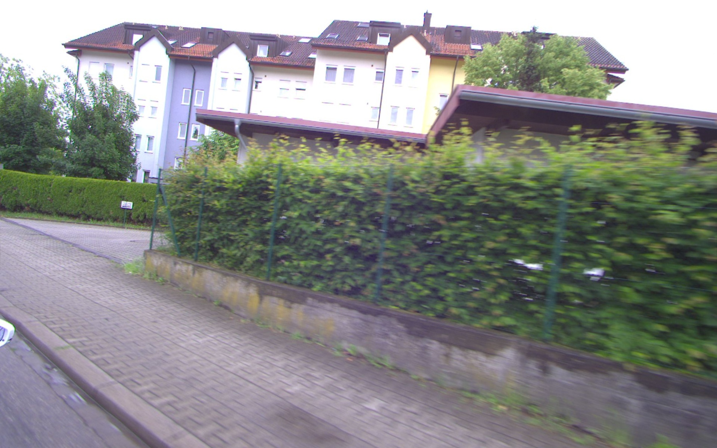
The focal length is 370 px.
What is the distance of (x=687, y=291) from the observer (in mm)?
3064

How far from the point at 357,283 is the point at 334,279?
12.4 inches

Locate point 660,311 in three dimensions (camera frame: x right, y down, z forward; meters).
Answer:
(2.58, 0.64, 3.16)

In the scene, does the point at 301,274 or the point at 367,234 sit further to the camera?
the point at 301,274

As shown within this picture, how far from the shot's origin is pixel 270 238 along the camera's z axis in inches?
215

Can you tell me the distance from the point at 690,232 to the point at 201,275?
6015mm

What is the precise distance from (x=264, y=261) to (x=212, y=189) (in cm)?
149

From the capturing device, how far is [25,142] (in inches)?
961

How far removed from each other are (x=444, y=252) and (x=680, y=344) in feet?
7.00

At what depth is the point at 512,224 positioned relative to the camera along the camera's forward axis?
3736mm

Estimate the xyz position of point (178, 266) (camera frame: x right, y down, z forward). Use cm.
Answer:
(-314, 54, 638)

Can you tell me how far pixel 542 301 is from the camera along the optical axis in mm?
3770

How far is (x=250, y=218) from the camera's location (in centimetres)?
583

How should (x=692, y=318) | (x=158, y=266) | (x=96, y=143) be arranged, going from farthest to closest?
1. (x=96, y=143)
2. (x=158, y=266)
3. (x=692, y=318)

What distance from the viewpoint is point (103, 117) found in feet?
81.1

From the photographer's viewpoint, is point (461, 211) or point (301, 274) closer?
point (461, 211)

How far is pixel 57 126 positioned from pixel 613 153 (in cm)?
3341

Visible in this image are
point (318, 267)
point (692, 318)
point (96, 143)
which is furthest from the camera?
point (96, 143)

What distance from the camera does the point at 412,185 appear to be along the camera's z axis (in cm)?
438

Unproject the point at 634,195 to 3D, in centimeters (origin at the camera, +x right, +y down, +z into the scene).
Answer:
(247, -33, 331)

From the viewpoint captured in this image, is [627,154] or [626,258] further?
[627,154]

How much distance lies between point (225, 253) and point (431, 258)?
3.41 meters

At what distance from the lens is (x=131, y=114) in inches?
975
